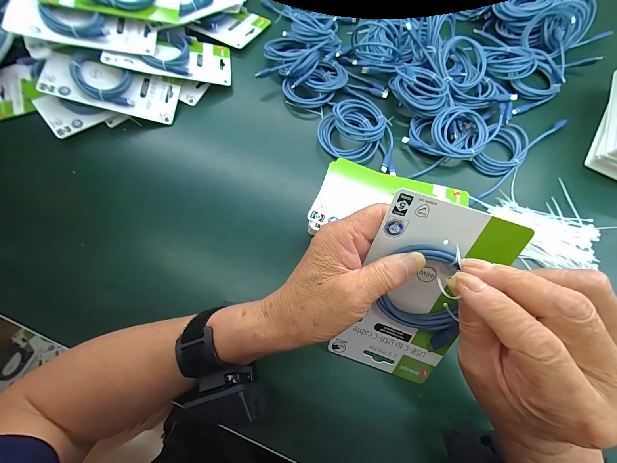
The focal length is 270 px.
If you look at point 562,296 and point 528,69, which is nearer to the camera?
point 562,296

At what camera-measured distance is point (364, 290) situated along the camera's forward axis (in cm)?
18.7

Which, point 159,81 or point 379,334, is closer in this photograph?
point 379,334

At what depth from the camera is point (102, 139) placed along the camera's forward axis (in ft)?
1.384

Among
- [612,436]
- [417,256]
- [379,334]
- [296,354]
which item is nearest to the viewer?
[612,436]

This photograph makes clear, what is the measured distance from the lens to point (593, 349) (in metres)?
0.132

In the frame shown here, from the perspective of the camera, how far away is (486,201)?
14.46 inches

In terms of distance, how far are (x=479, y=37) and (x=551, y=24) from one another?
103 mm

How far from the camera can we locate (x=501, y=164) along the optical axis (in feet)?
1.270

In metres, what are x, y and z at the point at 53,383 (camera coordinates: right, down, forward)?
(-0.214, 0.129, 0.226)

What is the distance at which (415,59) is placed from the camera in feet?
1.480

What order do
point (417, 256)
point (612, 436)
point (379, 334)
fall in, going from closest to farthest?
1. point (612, 436)
2. point (417, 256)
3. point (379, 334)

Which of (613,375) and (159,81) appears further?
(159,81)

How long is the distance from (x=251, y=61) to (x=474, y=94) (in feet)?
1.262

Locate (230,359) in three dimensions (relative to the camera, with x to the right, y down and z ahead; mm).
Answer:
(-63, 104, 218)

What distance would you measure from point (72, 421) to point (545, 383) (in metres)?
0.335

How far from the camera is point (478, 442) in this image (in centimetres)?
22.3

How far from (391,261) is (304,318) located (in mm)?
76

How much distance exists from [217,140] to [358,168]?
239 mm

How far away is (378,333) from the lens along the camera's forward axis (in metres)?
0.256

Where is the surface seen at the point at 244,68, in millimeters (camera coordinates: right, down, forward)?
(-113, -290, 479)

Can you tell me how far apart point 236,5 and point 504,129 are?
501 mm

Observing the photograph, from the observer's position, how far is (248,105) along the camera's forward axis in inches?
18.31
